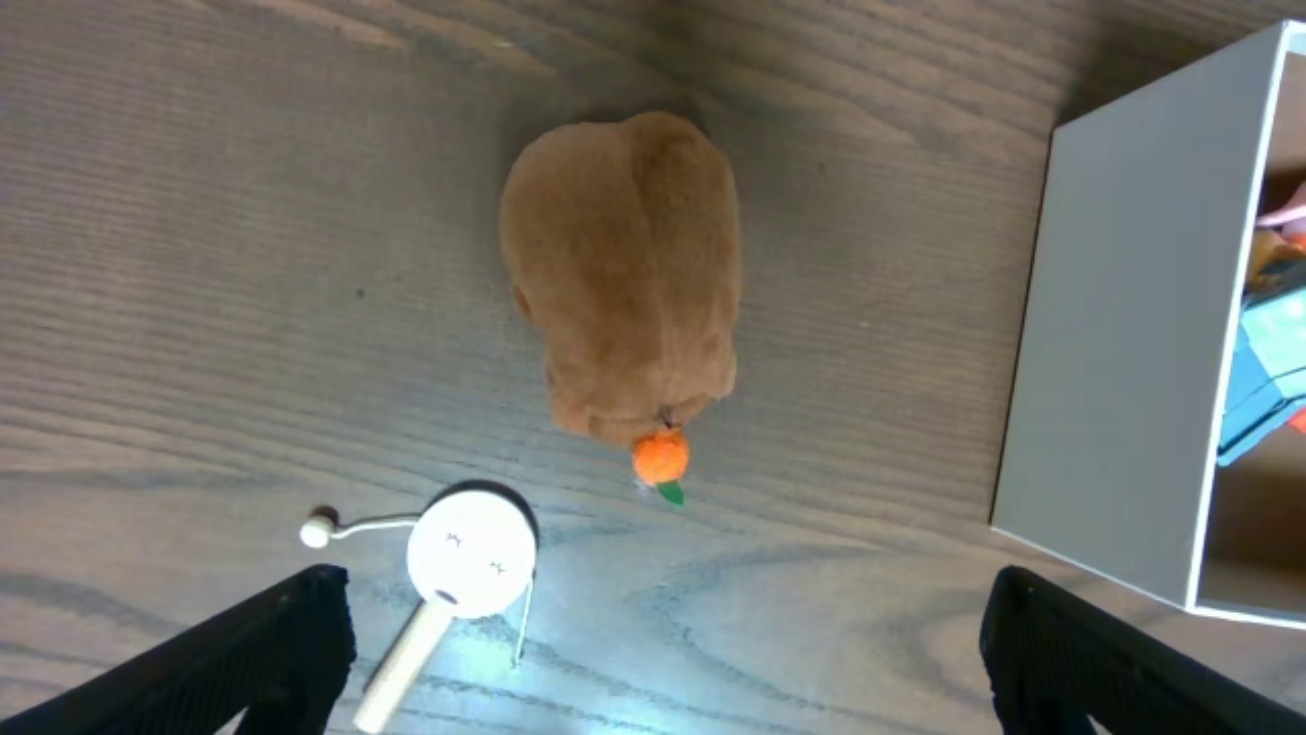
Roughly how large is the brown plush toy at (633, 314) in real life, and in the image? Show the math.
True span ≈ 12.3 cm
Endpoints: (604, 126), (660, 483)
Apparent span = √((660 - 604)² + (483 - 126)²) = 361 px
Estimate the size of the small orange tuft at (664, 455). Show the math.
True span ≈ 2.0 cm
Endpoints: (633, 462), (689, 451)
Apparent span = √((689 - 633)² + (462 - 451)²) = 57 px
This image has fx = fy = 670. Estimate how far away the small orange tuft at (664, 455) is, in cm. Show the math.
Depth = focal length · true span / apparent span = 670 · 2.0 / 57 = 23.5 cm
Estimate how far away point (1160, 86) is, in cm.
24.7
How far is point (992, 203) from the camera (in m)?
0.301
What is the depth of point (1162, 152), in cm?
23.9
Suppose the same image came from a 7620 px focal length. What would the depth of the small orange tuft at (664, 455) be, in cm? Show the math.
Depth = focal length · true span / apparent span = 7620 · 2.0 / 57 = 267.4 cm
